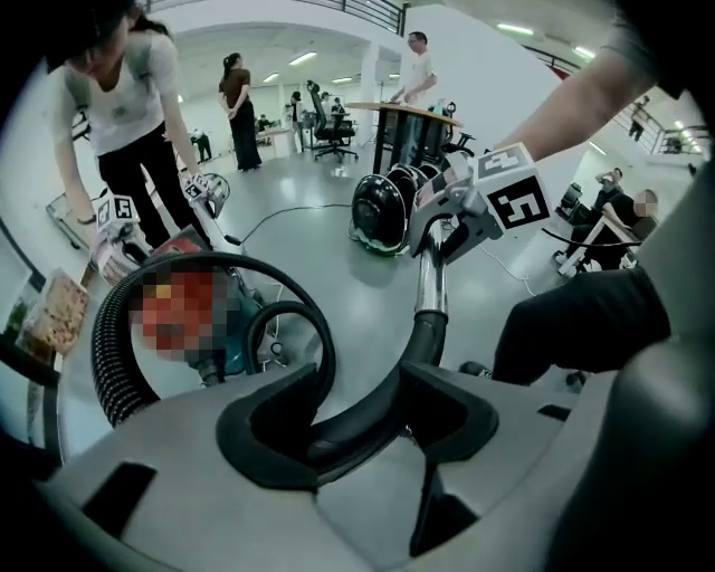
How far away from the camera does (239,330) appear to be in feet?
1.368

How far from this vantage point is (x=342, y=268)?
89.4 cm

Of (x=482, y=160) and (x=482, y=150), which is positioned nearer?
(x=482, y=160)

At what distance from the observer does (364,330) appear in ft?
2.269

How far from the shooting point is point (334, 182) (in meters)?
1.634

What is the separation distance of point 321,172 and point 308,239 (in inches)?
53.60

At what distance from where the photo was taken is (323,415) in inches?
18.96

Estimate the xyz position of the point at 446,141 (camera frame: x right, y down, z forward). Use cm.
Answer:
(156.6, -250.3, 226.2)

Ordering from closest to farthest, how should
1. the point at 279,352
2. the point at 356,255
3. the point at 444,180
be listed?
the point at 444,180 → the point at 279,352 → the point at 356,255

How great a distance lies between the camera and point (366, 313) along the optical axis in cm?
74.1

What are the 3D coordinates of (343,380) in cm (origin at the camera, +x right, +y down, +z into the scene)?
(-5.1, 35.6, 56.2)

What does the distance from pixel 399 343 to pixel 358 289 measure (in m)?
0.315

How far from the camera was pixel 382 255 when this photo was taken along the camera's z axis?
37.80 inches

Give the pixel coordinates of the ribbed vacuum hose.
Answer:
[104,359]

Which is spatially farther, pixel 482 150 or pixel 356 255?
pixel 482 150

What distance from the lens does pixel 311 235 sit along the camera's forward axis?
1.054 metres

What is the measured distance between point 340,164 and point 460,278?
7.204 feet

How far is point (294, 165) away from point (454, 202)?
104.29 inches
